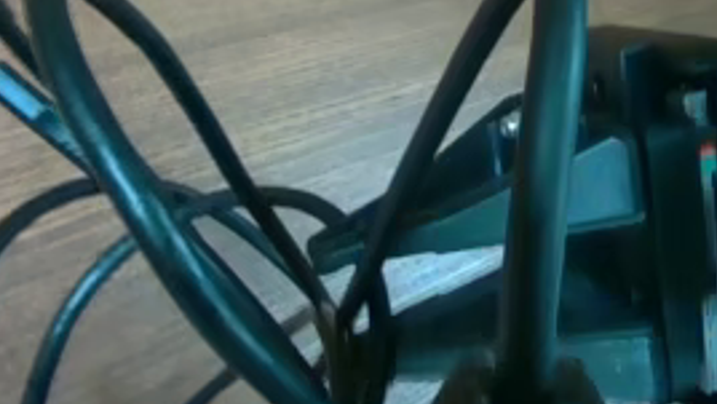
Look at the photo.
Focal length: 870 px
Could you estimate how far the spot at (405,239) is from the camera (cm)? A rough figure will do. Format: JSON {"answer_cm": 20}
If you stretched a string from the spot at (306,164) straight to the spot at (458,341), how long would it be (cm)? A rough figure will do. Format: JSON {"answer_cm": 20}
Compute the depth of the spot at (370,161) in camera coordinates. Answer in cm. A rough figure will do. Format: JSON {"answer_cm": 41}
What's the z-distance of the spot at (458,341) from the camera (cm)? A rough figure will do. Format: JSON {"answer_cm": 21}
Quick one: the spot at (33,268) nearer the lens than the spot at (231,6)? Format: JSON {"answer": true}
How much distance separates the camera from the spot at (306,164) (cm)? A rough figure will do. Format: JSON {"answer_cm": 40}
How far away does the spot at (284,137) sit from the point where this was shot (cm)? A rough figure will do. Format: JSON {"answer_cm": 39}
